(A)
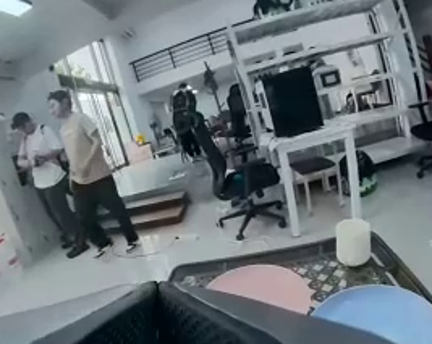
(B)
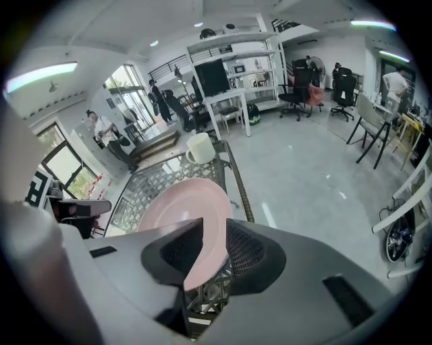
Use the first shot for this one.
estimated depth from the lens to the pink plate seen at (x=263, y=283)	59 cm.
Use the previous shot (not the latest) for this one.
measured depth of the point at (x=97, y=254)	229 cm.
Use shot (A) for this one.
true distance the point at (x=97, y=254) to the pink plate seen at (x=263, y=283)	225 cm.
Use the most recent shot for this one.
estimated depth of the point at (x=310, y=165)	90 cm.
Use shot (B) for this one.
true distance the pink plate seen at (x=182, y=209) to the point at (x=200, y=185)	8 cm.
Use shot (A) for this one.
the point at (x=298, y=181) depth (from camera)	252 cm.
